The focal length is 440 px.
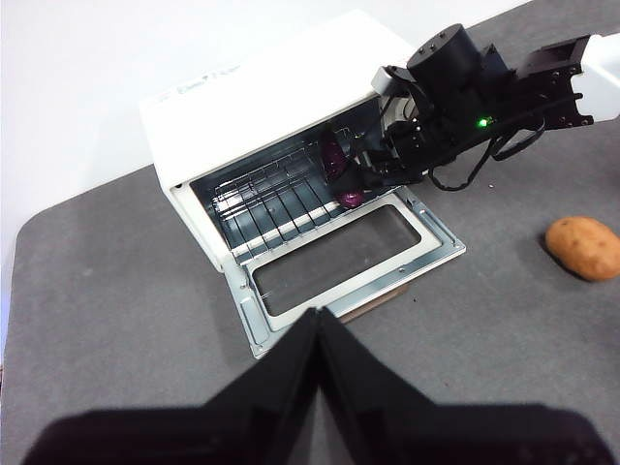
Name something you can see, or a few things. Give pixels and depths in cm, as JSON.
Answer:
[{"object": "rack", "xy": [272, 194], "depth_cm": 69.7}]

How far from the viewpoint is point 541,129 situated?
16.79 inches

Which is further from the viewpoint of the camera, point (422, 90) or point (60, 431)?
point (422, 90)

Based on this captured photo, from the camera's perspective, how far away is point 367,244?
2.104 feet

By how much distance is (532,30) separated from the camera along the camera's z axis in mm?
887

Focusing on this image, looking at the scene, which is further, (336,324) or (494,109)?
(494,109)

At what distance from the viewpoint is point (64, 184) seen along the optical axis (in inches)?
33.38

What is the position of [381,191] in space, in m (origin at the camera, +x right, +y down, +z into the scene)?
(0.093, -0.061, 0.645)

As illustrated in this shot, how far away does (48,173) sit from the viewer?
0.820 metres

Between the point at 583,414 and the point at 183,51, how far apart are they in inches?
30.62

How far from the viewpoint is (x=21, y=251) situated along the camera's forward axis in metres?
0.798

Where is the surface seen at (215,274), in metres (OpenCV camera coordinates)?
(-0.156, 0.063, 0.668)

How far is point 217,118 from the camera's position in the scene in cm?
56.0

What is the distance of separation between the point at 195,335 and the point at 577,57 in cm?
53.7

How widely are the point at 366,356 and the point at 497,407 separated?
0.042 m

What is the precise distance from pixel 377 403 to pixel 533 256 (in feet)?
1.842

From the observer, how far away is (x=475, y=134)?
1.451ft
